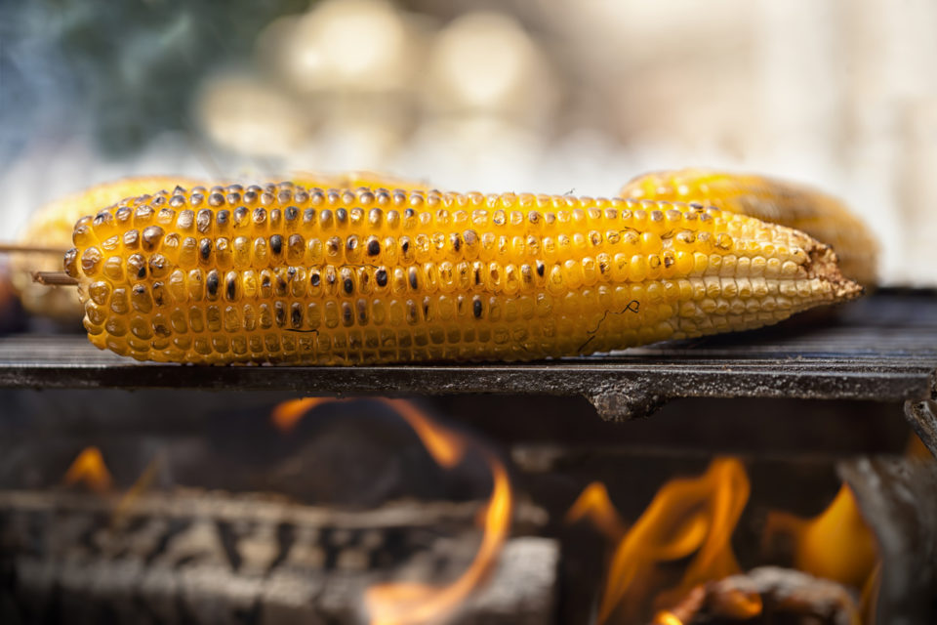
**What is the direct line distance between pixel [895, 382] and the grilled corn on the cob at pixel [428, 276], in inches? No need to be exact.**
4 inches

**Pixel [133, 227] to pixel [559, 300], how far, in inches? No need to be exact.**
4 inches

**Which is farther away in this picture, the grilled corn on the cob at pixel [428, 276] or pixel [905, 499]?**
Pixel [905, 499]

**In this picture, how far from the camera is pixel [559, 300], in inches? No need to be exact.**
8 inches

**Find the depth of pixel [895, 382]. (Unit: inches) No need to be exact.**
7 inches

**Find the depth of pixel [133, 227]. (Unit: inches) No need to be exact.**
8 inches

